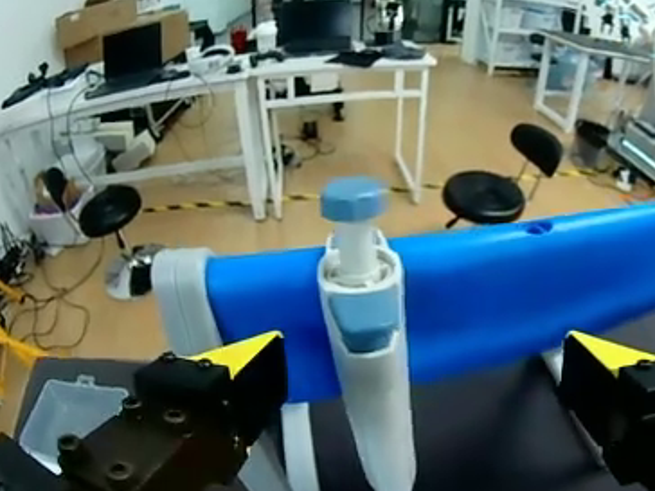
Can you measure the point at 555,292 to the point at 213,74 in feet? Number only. 5.1
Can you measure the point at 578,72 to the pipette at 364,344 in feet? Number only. 9.9
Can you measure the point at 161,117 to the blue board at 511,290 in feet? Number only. 10.5
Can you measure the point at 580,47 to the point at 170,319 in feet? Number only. 9.7
